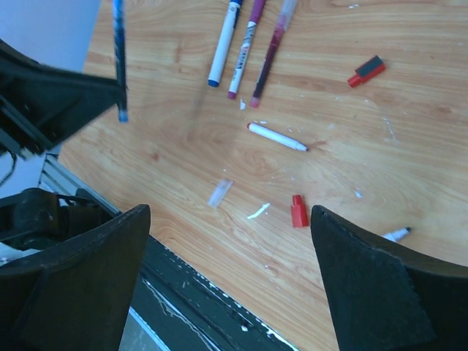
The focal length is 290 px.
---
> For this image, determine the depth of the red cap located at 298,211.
Its depth is about 0.292 m.
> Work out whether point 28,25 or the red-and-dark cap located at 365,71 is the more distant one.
It would be point 28,25.
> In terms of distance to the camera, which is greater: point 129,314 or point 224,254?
It would be point 129,314.
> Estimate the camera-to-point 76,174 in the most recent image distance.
It's roughly 0.607 m from the lens.
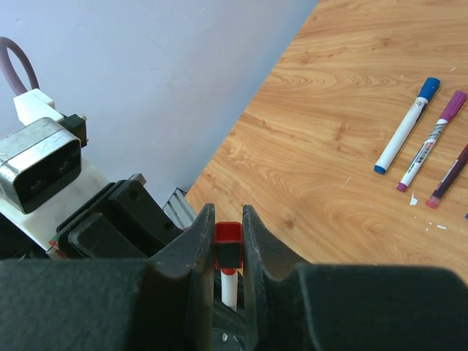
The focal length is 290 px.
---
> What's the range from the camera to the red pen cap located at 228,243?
That's 0.126 m.
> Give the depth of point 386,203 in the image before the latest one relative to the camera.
The depth is 0.256 m.
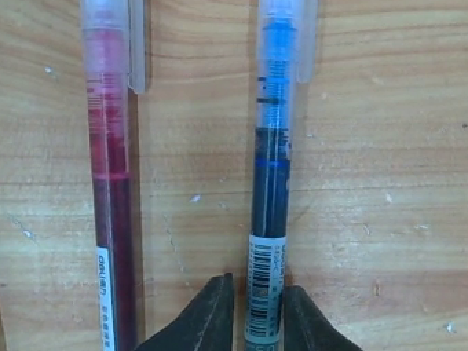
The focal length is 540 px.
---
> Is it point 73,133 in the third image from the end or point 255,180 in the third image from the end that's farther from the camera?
Probably point 255,180 in the third image from the end.
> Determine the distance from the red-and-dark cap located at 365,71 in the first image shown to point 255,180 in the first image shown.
I'd say 0.162 m.
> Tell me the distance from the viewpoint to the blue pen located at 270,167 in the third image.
Roughly 0.137 m.
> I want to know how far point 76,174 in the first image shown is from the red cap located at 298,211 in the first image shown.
Close to 0.512 m.
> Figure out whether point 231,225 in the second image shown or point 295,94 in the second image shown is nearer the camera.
Point 231,225 in the second image shown is nearer.
